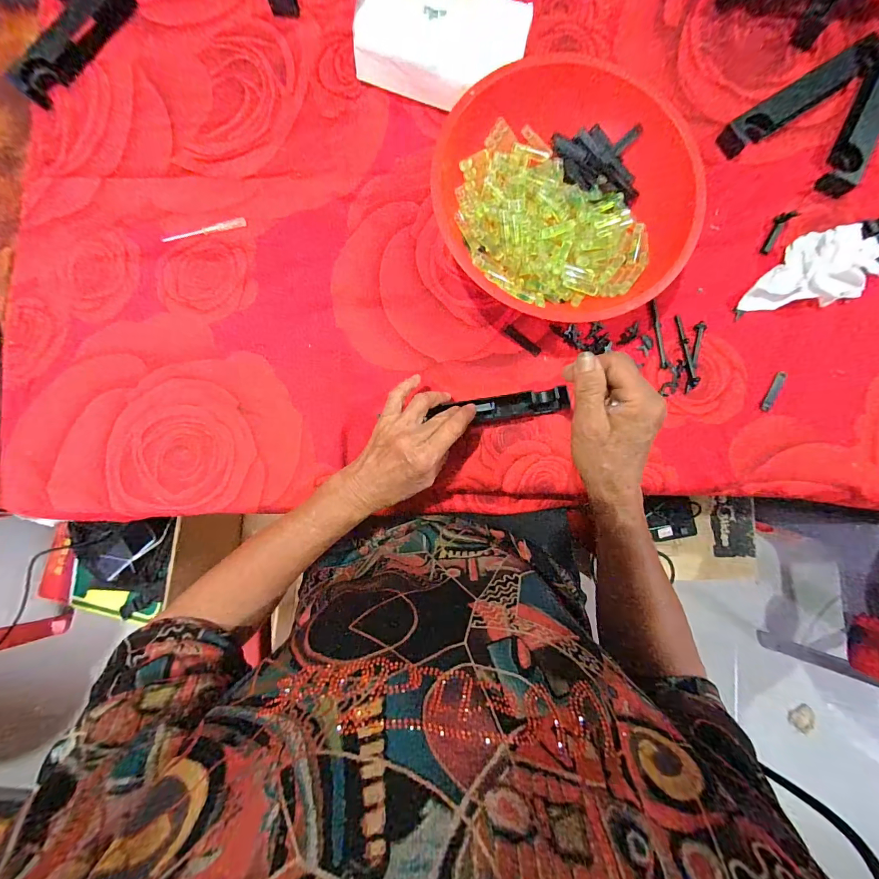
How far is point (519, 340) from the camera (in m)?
0.417
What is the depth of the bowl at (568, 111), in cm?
38.7
